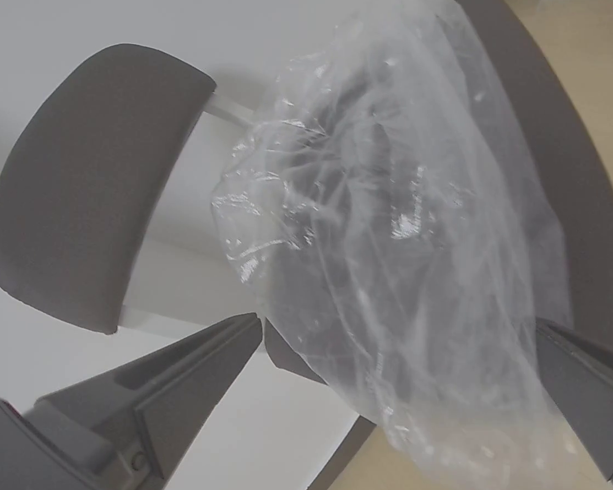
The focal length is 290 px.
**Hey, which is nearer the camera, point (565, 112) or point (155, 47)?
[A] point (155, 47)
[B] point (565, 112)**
B

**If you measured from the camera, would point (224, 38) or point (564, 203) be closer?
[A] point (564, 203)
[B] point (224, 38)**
A

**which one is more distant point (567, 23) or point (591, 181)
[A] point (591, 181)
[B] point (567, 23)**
B

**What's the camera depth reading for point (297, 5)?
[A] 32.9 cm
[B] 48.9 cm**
B

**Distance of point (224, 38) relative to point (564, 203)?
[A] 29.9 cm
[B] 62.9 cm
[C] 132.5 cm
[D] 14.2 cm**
B

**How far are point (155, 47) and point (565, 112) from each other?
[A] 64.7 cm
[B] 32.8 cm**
A

